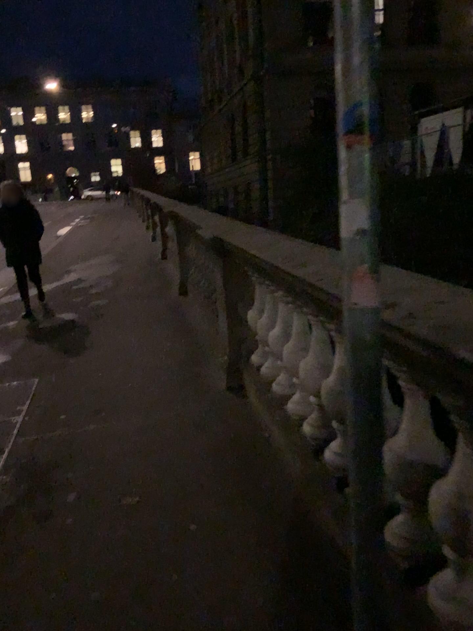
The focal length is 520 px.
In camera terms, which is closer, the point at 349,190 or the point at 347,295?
the point at 349,190

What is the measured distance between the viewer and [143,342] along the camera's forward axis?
4.76 meters

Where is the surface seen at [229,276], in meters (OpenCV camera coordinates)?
(-0.04, -0.22, 3.52)

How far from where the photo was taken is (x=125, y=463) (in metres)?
2.73

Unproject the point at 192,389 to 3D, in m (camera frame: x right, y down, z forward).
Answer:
(-0.30, 0.56, 3.63)

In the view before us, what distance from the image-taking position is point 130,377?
3.95 m

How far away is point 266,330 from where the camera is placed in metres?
2.93

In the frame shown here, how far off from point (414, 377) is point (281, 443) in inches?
54.1

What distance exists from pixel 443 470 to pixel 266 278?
148 cm

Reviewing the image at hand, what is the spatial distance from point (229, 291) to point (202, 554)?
1.88 metres

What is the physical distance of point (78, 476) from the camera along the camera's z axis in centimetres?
265

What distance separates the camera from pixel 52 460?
9.28ft

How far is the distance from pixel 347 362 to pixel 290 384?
158 centimetres

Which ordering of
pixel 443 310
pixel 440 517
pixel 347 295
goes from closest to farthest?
pixel 347 295
pixel 443 310
pixel 440 517

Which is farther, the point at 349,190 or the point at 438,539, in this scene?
the point at 438,539

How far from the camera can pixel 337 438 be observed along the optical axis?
6.52 feet

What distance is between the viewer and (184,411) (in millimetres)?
3295

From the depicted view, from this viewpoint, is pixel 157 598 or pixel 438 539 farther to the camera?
pixel 157 598

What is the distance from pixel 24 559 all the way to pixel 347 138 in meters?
2.02

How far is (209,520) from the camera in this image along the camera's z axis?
222 cm

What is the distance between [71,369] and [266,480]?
7.60ft

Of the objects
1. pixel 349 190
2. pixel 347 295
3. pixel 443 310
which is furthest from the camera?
pixel 443 310

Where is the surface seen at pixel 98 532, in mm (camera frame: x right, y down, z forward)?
(-579, 947, 2213)
